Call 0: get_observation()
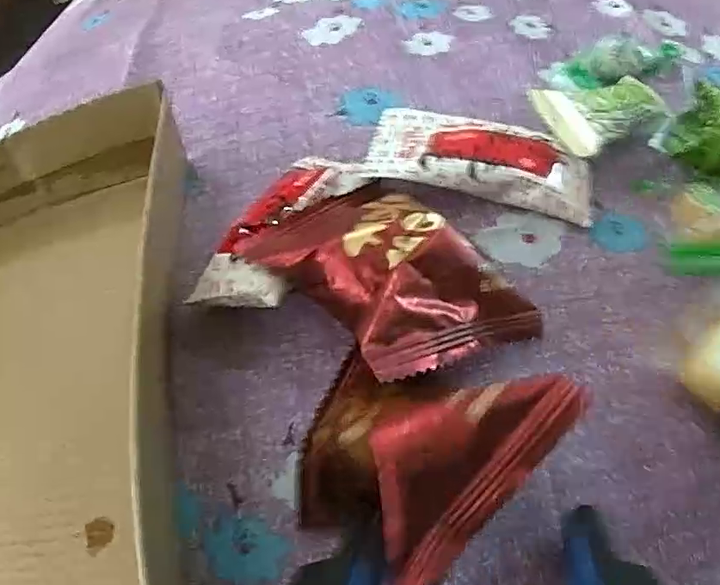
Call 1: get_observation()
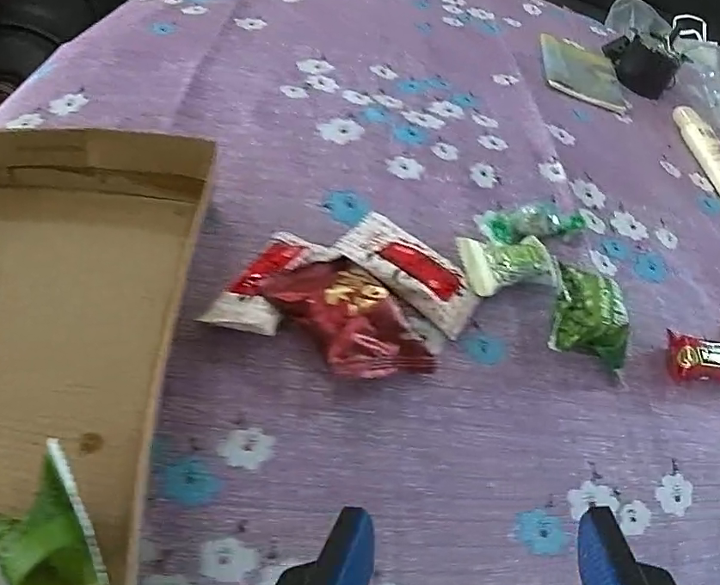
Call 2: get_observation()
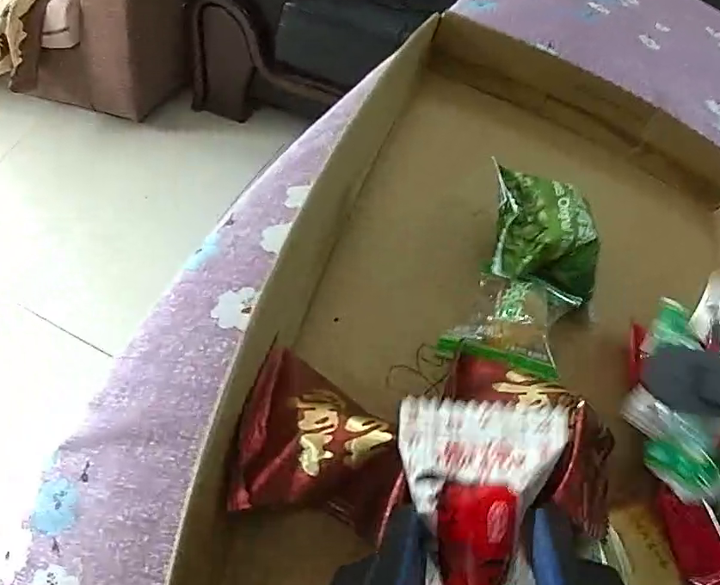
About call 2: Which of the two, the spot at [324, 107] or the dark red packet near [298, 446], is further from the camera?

the spot at [324, 107]

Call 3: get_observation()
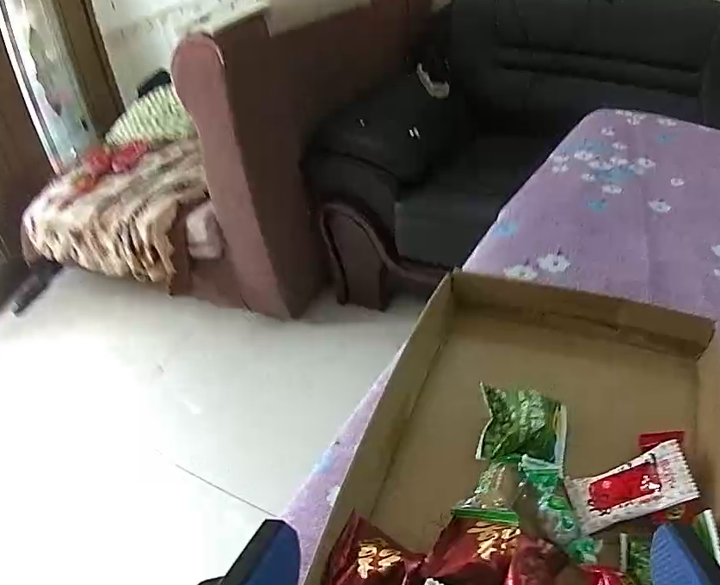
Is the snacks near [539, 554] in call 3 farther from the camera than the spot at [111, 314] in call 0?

yes

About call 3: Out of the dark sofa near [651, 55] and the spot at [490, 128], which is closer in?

the dark sofa near [651, 55]

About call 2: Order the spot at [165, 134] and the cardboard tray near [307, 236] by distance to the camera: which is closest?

the cardboard tray near [307, 236]

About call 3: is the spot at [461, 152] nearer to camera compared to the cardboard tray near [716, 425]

no

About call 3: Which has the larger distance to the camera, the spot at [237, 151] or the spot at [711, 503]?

the spot at [237, 151]

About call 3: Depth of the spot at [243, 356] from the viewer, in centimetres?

155.7 cm

